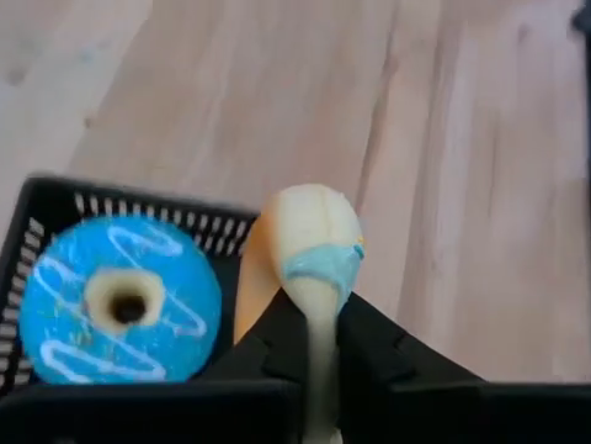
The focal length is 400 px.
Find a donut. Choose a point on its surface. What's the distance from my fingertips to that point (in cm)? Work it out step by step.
Where the fingertips would meet: pixel (311, 296), depth ≈ 11.0 cm
Donut: pixel (121, 307), depth ≈ 17.9 cm
Ahead = object depth - fingertip depth = 17.9 - 11.0 = 6.9 cm
Right of the fingertips ≈ -7.9 cm
Down from the fingertips ≈ 1.7 cm
Straight-line distance = √(ahead² + right² + down²) = √(6.9² + (-7.9)² + 1.7²) = 10.6 cm
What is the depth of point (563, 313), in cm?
33.3
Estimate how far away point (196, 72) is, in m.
0.287
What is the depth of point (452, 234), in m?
0.318
